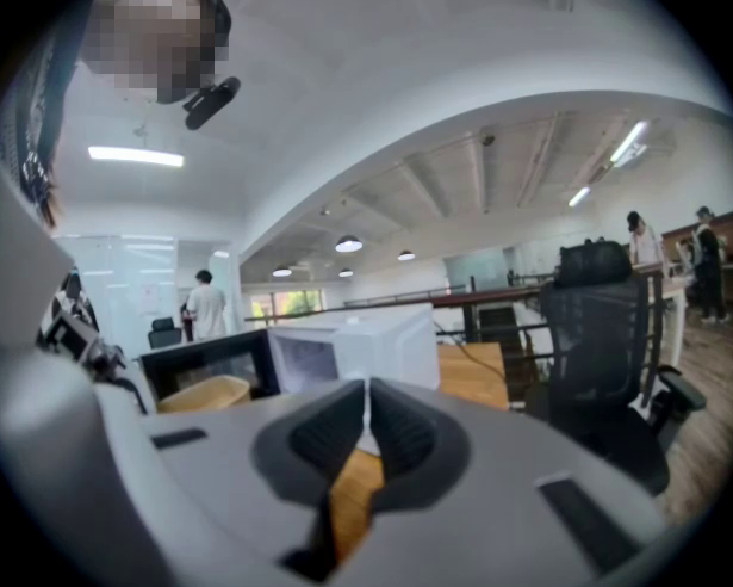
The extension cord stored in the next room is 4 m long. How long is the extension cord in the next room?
The extension cord is 4 m long.
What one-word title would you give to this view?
Office
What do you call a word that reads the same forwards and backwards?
A palindrome
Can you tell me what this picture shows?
My gripper's dark jaws are in front of an open white microwave on a wooden table, in a bright office with a black mesh chair and several people in the background.
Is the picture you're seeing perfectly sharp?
No, it looks somewhat soft and blurry, especially in the background.
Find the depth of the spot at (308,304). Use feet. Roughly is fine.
about 20 ft
